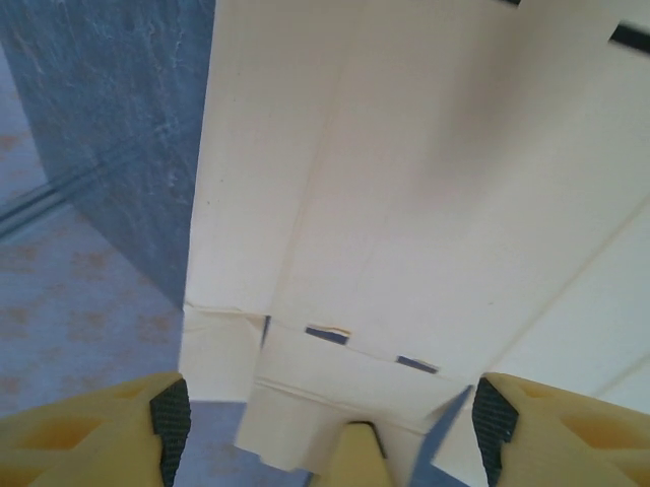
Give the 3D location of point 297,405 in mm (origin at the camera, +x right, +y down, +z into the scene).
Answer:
(-17, 87, 209)

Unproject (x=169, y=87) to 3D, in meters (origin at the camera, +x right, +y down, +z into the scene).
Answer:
(-0.105, -0.100, 0.259)

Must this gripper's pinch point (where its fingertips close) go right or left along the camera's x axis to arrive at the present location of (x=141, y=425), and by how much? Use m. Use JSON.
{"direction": "left", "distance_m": 0.035}

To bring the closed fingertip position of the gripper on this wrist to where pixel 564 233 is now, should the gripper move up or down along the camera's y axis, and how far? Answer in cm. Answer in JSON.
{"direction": "up", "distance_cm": 3.8}

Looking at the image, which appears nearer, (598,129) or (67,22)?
(598,129)

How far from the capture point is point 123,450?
2.59 inches

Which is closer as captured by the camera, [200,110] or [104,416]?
[104,416]

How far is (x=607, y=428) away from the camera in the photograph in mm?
69

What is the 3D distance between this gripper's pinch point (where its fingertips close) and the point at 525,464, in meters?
0.04

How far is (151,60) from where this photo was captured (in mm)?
251

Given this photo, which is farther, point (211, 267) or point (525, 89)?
point (211, 267)

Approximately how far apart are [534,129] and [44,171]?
634 millimetres

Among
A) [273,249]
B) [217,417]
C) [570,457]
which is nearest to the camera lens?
[570,457]

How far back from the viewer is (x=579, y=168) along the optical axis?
5.42 inches

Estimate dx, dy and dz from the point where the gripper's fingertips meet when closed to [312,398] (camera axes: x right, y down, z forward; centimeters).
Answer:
(-0.9, 4.7, 11.3)

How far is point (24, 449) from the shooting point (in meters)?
0.06

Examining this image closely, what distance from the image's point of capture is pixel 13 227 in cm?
57.9

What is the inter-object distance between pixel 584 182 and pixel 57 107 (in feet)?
1.47

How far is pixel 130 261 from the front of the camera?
572mm

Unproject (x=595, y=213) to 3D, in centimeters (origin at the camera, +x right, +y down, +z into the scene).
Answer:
(9.8, -1.0, 14.5)

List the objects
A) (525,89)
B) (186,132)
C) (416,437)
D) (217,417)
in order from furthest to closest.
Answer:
1. (217,417)
2. (186,132)
3. (416,437)
4. (525,89)

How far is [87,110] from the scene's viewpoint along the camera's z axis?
351 millimetres

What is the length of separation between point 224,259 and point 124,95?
0.21 m

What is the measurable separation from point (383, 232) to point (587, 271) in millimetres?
83

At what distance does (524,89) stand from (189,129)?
220mm

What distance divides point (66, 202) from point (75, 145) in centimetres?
25.0

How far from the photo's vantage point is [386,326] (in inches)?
7.07
